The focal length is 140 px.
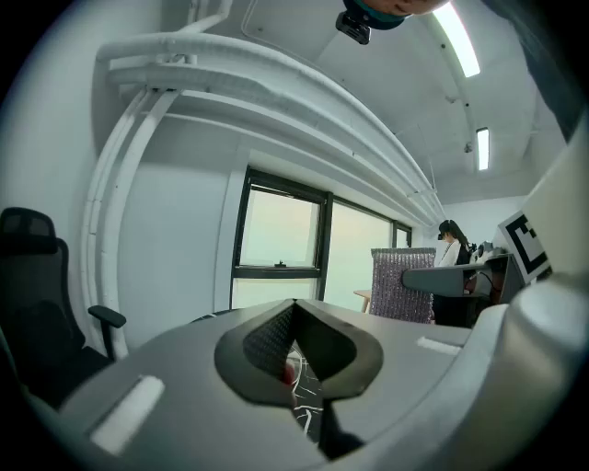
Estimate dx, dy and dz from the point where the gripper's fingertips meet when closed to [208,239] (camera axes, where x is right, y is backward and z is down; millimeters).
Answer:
(-503, -616, -13)

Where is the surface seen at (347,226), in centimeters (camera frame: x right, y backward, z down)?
(67.5, -169.3, -7.6)

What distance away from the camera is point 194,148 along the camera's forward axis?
68.1cm

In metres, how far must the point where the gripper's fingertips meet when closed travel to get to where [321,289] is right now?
1.397

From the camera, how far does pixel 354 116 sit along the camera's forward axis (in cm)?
68.9

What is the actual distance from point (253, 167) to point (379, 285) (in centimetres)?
121.7

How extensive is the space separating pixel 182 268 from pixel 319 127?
4.011 feet

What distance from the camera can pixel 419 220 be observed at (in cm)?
237.3

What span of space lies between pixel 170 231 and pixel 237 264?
0.565 metres

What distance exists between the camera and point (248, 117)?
781 millimetres

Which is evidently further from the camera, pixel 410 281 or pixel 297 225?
pixel 297 225

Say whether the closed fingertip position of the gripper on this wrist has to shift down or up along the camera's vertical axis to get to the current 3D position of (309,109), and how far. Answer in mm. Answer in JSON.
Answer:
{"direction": "up", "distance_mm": 811}

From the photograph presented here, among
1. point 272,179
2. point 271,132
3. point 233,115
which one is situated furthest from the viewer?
point 272,179

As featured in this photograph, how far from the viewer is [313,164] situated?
42.43 inches

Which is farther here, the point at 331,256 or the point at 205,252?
the point at 331,256

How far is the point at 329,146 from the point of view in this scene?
1051 millimetres

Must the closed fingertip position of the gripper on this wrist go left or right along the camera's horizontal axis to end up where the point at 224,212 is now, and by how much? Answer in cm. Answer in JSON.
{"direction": "left", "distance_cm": 42.3}

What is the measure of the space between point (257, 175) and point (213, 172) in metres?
0.451

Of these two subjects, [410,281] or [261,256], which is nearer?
[410,281]

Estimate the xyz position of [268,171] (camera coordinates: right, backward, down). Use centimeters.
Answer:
(-22.9, -115.4, -54.1)

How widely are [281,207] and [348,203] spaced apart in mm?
888

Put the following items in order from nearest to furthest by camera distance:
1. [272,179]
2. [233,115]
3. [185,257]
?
[185,257] → [233,115] → [272,179]

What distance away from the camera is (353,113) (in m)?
0.669

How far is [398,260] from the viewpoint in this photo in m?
0.161

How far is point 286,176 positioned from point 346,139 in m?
0.596

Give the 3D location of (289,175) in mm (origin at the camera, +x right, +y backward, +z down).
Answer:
(-43, -1194, -519)

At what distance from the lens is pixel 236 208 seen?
79.8cm
